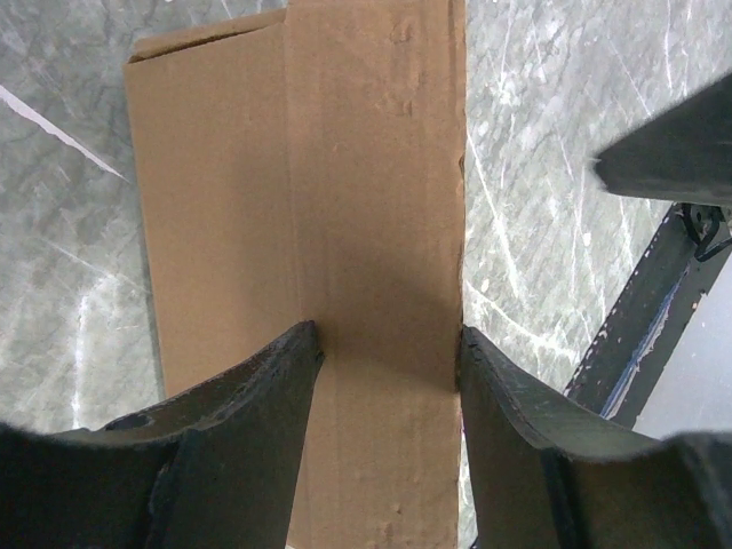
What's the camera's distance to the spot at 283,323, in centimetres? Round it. 16 centimetres
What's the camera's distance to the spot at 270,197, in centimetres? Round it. 16 centimetres
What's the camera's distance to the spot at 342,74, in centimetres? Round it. 13 centimetres
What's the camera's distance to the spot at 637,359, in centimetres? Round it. 42 centimetres
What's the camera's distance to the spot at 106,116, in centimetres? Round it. 20 centimetres
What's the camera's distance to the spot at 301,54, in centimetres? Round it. 14 centimetres
